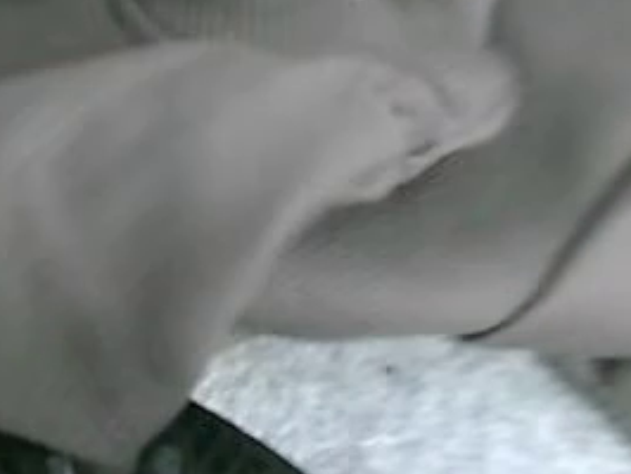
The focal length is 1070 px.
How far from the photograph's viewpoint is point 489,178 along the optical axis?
0.453ft

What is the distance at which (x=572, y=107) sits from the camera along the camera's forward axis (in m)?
0.14

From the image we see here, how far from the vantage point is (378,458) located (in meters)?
0.15

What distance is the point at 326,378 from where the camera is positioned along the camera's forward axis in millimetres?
153

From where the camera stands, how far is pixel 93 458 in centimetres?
11.6

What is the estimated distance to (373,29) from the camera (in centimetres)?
13.3

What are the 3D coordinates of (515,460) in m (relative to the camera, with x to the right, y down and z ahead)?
(0.028, 0.031, 0.154)

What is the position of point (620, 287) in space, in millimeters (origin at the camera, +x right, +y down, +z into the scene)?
(37, 6, 137)

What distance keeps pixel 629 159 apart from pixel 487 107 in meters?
0.02

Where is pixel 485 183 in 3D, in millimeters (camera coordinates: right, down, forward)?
(21, -7, 138)

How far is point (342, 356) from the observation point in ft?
0.50

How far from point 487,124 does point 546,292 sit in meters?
0.02

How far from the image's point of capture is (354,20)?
0.13 m

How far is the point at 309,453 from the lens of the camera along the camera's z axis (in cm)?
15.3
